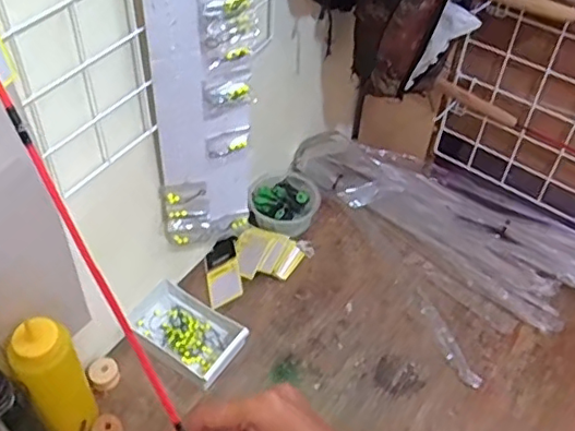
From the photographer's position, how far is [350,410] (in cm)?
74.1

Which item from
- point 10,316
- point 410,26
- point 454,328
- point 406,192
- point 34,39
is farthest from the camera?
point 406,192

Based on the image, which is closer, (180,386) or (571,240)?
(180,386)

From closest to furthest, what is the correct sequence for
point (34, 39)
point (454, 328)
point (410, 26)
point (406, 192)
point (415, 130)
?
point (34, 39)
point (410, 26)
point (454, 328)
point (406, 192)
point (415, 130)

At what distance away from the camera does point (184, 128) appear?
0.636 m

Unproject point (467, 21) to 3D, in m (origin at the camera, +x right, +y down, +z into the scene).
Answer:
(0.201, -0.218, 0.709)

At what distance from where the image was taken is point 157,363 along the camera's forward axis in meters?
0.761

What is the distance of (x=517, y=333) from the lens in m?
0.821

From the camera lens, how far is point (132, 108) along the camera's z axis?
60.8 cm

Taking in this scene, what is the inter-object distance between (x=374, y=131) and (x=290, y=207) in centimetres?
29.9

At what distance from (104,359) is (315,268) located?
0.306m

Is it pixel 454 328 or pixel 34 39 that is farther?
pixel 454 328

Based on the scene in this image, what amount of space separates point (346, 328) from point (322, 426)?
416 mm

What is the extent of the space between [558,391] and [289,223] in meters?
0.390

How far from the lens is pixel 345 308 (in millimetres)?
837

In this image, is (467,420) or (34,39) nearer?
(34,39)

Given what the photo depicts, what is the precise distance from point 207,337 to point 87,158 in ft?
1.023

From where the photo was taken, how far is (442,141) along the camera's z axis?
101.4cm

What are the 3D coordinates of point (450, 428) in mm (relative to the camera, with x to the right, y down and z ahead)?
(185, 243, 740)

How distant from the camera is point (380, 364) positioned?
78.9 cm

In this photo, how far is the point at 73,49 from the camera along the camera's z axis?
50.3 cm

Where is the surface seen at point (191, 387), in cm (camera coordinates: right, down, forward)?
(-11.5, 20.7, 75.6)

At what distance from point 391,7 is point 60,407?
0.569m
